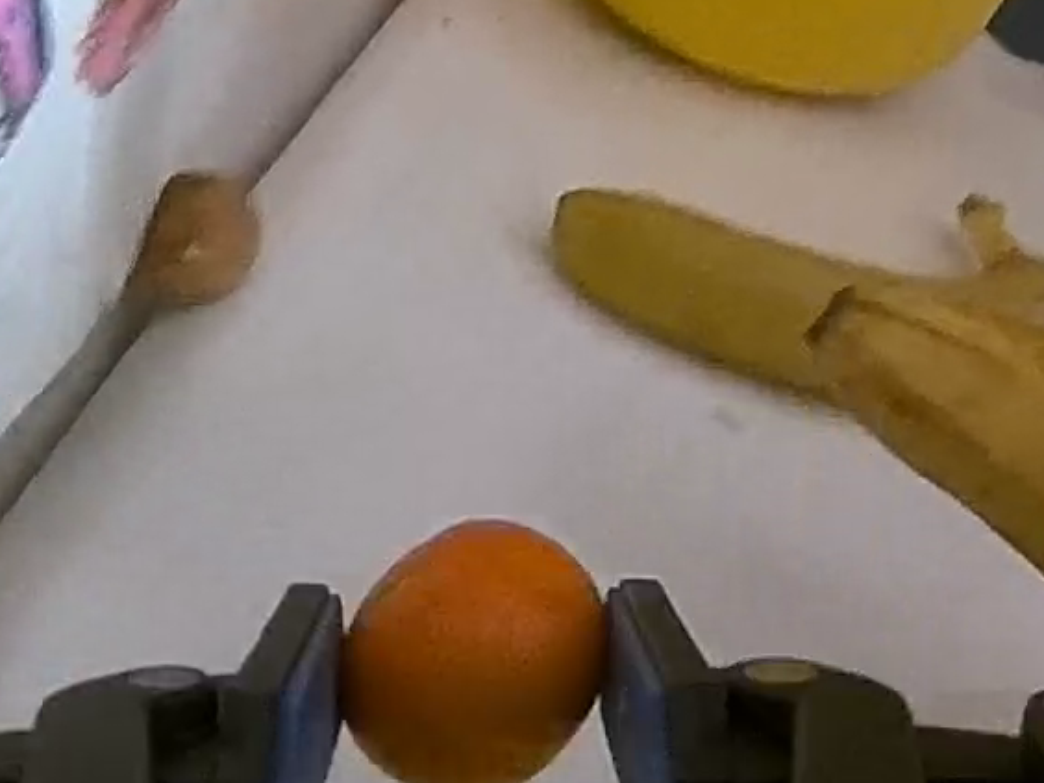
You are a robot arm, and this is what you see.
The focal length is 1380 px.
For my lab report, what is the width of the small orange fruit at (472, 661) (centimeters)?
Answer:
2.7
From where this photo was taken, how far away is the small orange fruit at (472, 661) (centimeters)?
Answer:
14.0
